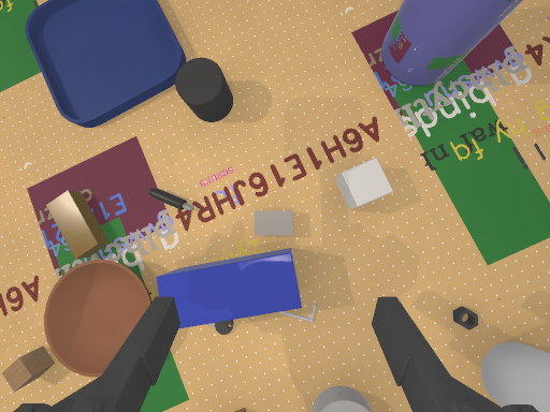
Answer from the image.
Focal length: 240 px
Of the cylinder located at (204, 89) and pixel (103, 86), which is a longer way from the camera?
pixel (103, 86)
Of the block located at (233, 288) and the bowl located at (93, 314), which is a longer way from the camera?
the bowl
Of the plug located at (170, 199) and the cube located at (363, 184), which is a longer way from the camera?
the plug
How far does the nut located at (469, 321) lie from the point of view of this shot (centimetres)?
around 21.6 centimetres
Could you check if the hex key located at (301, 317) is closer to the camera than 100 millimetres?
no
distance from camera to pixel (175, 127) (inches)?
around 10.1 inches
